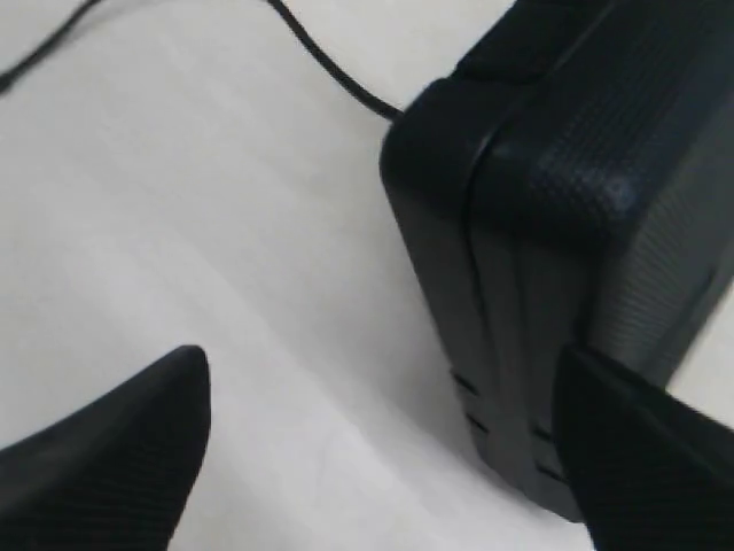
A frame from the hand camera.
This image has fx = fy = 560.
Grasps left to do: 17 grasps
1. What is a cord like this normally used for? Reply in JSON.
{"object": "cord", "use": "carrying power or signals to a device"}
2. Any idea how far point [521, 533] is from the point at [574, 172]? Give it in inches. Digits only.
9.1
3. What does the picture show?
A black, boxy object with rounded edges stands on a pale surface near a thin black cord, with two dark gripper fingers in the foreground.
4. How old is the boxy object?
Can't tell from a photo.
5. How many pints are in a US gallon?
8 pints
6. Please report the distance between the lens and point [109, 403]. Give it in inches. Digits only.
3.5
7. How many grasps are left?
There are 17 grasps left to do.
8. Camera-to-point at [574, 172] range? Give it in inches. Digits only.
3.9
